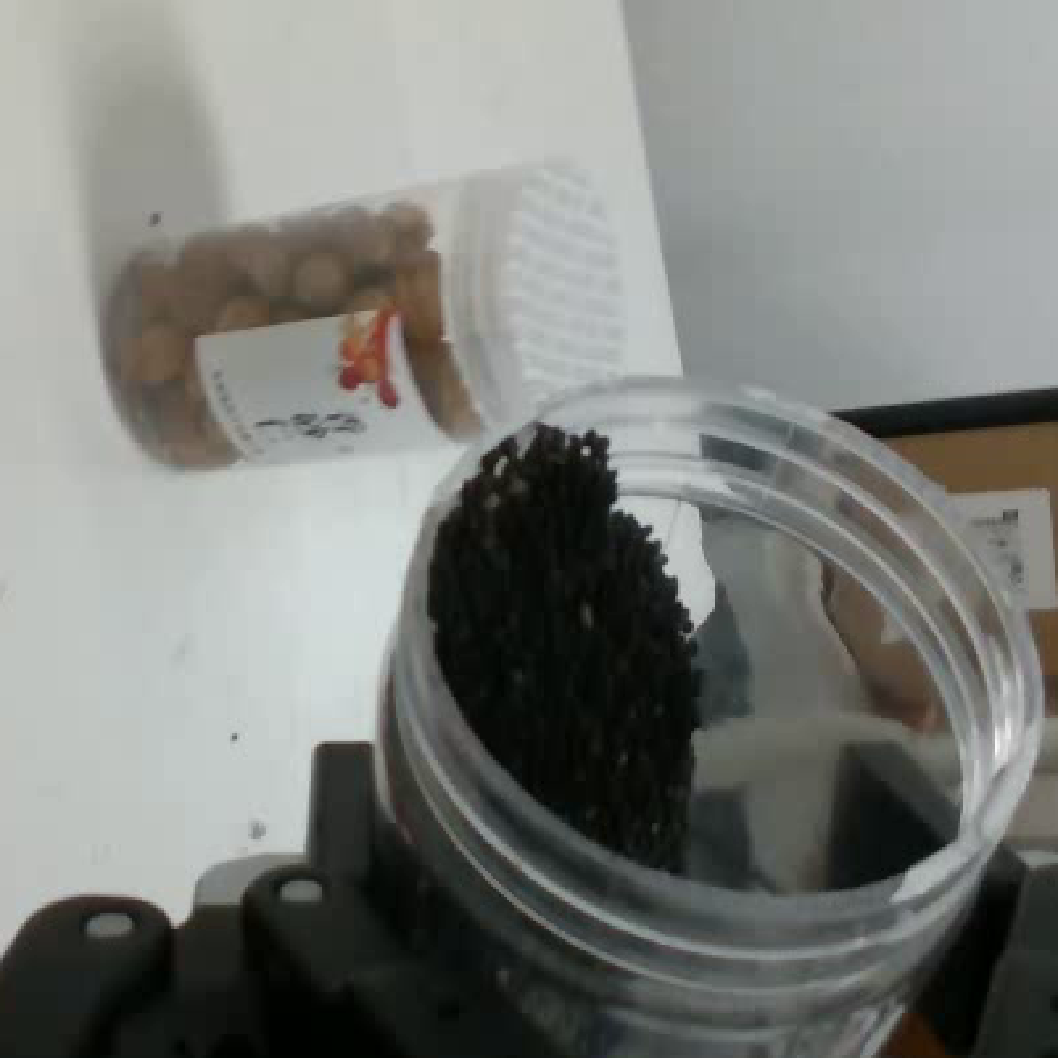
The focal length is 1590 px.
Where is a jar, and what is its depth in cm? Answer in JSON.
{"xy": [402, 317], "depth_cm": 36.6}
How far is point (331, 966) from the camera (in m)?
0.129
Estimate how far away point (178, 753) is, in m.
0.435
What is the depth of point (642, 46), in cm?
108.3
